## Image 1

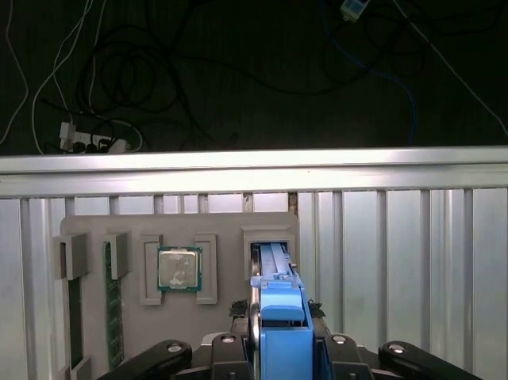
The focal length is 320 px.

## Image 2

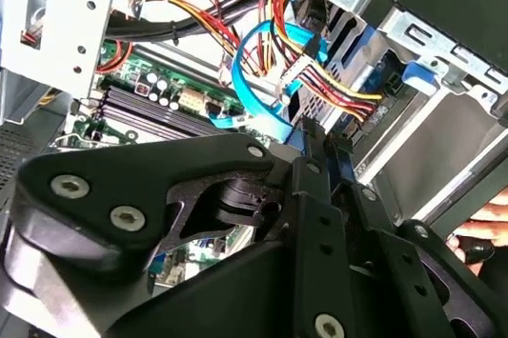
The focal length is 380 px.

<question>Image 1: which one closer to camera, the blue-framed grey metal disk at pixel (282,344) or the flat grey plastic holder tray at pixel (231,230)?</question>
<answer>The blue-framed grey metal disk</answer>
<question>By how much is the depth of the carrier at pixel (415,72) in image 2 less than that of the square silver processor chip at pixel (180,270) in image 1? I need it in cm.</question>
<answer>7.8cm</answer>
